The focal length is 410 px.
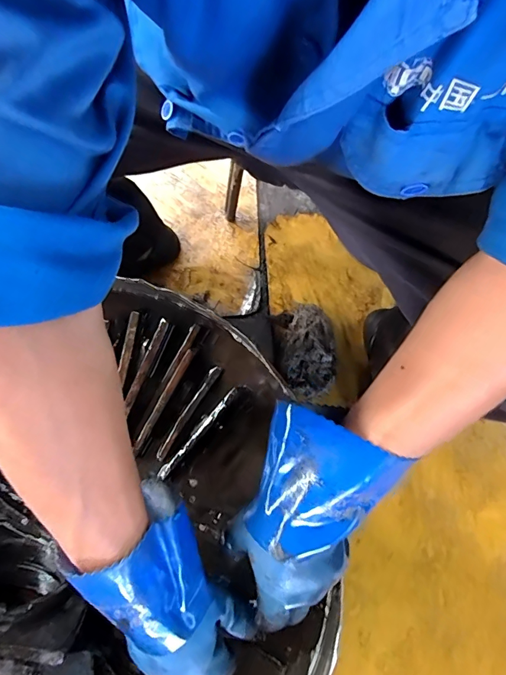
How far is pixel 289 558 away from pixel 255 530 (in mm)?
34

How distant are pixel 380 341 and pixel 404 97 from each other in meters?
0.54

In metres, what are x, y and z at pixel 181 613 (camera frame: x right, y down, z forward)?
(-0.058, 0.224, 0.331)

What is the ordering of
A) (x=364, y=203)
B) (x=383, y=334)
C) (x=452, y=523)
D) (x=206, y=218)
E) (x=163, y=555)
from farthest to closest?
(x=206, y=218)
(x=452, y=523)
(x=383, y=334)
(x=364, y=203)
(x=163, y=555)

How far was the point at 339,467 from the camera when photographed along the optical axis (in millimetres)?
298

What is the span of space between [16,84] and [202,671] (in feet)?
1.41

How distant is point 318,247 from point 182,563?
716 mm

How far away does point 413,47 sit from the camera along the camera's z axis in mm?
177

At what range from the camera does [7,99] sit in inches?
6.26

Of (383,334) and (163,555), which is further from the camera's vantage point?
(383,334)

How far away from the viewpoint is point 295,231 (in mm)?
903

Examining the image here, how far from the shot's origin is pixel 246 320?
2.853 ft

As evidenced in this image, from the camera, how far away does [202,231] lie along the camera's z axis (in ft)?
3.04

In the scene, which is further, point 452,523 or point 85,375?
point 452,523

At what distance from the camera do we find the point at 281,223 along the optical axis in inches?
35.61

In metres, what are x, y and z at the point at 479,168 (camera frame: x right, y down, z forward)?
(0.150, -0.112, 0.270)

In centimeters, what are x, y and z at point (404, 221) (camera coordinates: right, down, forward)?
(15.1, -11.6, 41.0)

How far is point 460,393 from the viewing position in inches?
11.22

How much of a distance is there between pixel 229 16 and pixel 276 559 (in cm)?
37.2

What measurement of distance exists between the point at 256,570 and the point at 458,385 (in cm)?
21.6

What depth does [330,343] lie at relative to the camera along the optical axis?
0.82 m

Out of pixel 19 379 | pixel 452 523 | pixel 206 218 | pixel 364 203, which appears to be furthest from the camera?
pixel 206 218

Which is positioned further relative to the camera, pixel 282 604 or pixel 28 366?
pixel 282 604
